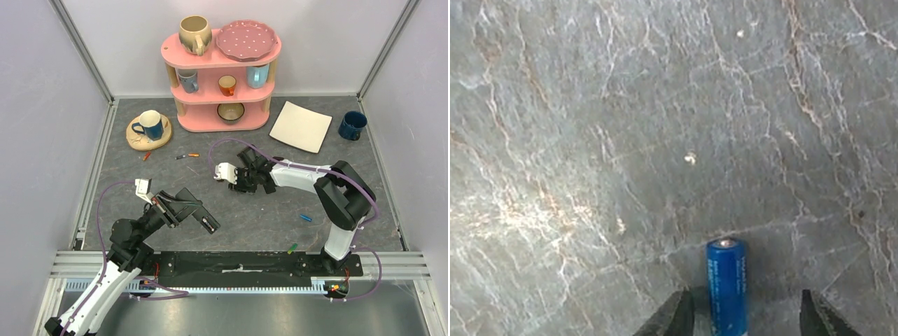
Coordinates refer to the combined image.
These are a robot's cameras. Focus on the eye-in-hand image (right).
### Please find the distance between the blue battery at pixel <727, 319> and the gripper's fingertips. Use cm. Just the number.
0.6

